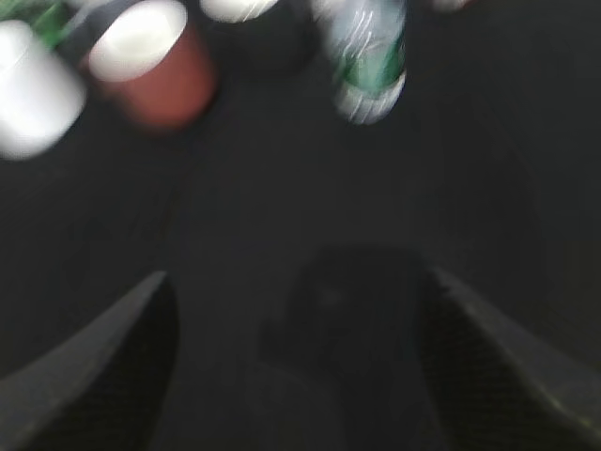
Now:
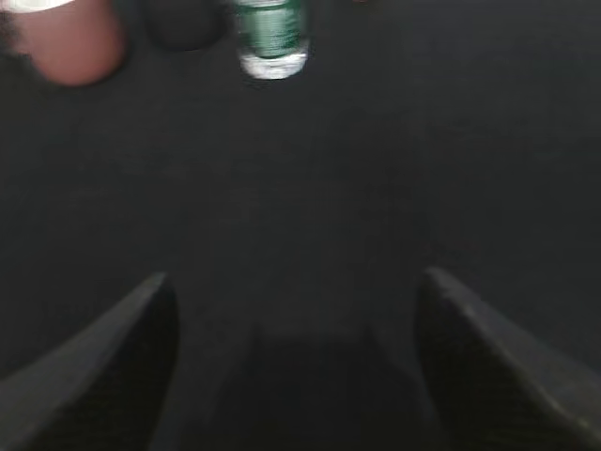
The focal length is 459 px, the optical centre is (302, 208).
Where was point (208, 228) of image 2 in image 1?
[332, 292]
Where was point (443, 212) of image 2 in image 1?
[578, 297]
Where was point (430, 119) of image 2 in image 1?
[568, 177]
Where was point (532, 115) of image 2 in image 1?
out of view
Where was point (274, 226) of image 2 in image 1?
[396, 296]
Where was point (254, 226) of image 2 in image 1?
[376, 294]
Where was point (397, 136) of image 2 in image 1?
[529, 197]
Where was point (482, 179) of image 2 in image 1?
out of view
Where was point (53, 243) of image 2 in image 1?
[195, 295]
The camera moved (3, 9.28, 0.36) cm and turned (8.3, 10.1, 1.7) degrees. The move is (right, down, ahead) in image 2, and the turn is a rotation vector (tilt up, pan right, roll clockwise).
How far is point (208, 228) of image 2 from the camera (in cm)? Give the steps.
Same point in image 1: (332, 292)
Lens distortion: small
Corrected for the turn = (332, 292) rotated by (-8.3, -10.1, -1.7) degrees = (254, 364)
Disparity in y = 364 - 228 = 136 px
Pixels from centre = 364 - 208 = 156 px
Depth = (focal length · move down - pixels from centre · move ahead) / disparity = (459 · 9.28 - 156 · 0.36) / 136 = (4259.52 - 56.16) / 136 = 4203.36 / 136 = 30.9 cm
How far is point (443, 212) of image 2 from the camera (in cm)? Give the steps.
Same point in image 1: (578, 297)
Lens distortion: small
Corrected for the turn = (578, 297) rotated by (-8.3, -10.1, -1.7) degrees = (488, 351)
Disparity in y = 351 - 212 = 139 px
Pixels from centre = 351 - 208 = 143 px
Depth = (focal length · move down - pixels from centre · move ahead) / disparity = (459 · 9.28 - 143 · 0.36) / 139 = (4259.52 - 51.48) / 139 = 4208.04 / 139 = 30.3 cm
